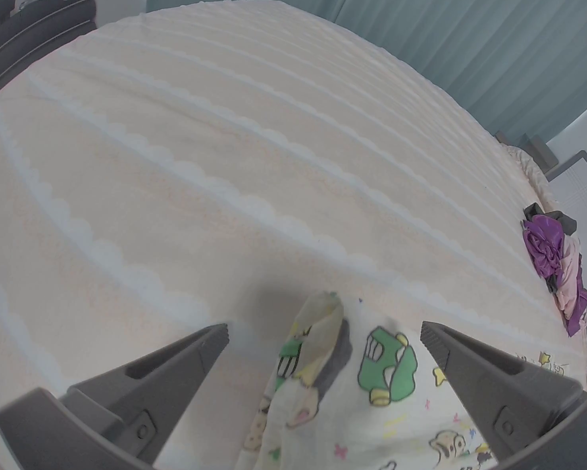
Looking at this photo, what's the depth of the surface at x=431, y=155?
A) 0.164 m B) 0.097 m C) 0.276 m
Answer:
C)
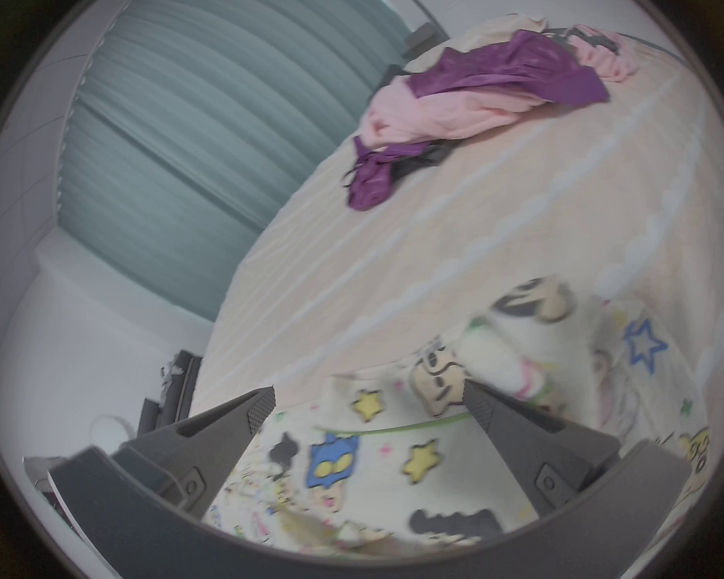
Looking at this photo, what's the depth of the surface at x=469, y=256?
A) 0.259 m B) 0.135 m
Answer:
B)
